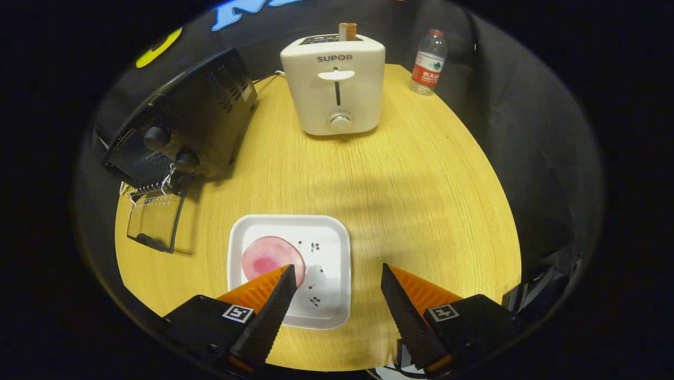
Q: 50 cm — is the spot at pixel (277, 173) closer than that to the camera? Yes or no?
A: Yes
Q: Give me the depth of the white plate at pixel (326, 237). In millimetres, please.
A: 186 mm
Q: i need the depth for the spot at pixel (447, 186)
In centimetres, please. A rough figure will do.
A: 20 cm
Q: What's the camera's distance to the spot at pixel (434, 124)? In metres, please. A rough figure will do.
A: 0.27 m
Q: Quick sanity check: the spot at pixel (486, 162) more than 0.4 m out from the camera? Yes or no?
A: No
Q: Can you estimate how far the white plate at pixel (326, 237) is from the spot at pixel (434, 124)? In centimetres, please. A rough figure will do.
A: 28 cm
